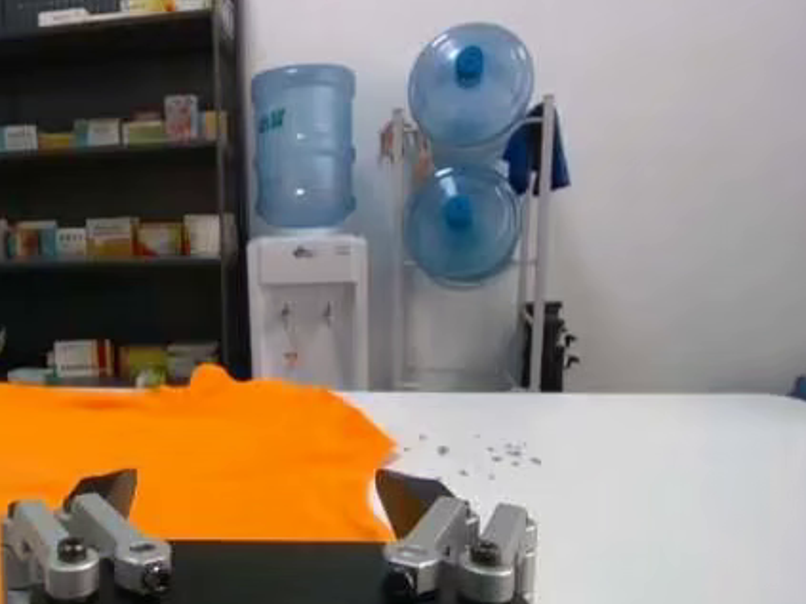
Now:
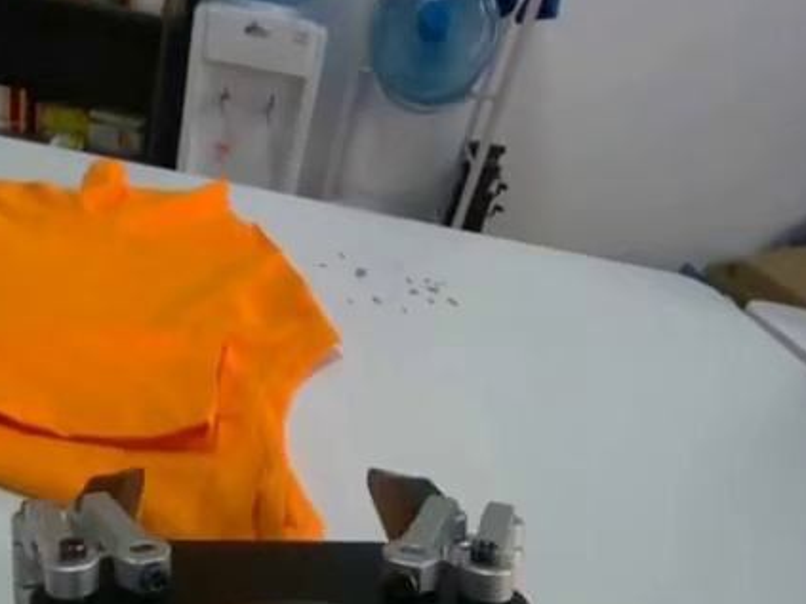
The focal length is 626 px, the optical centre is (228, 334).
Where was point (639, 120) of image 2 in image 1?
[686, 252]
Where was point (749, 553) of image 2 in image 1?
out of view
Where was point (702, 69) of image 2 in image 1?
[729, 196]
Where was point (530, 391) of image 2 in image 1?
[634, 533]
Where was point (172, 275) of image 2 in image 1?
[275, 481]
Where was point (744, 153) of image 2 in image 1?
out of view
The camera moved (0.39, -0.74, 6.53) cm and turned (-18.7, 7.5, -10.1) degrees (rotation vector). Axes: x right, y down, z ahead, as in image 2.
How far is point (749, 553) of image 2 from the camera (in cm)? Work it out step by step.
Match in image 1: out of view, so can't triangulate
Depth ≈ 27.9 cm
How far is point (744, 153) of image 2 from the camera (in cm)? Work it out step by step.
Match in image 1: out of view, so can't triangulate
Depth ≈ 169.2 cm
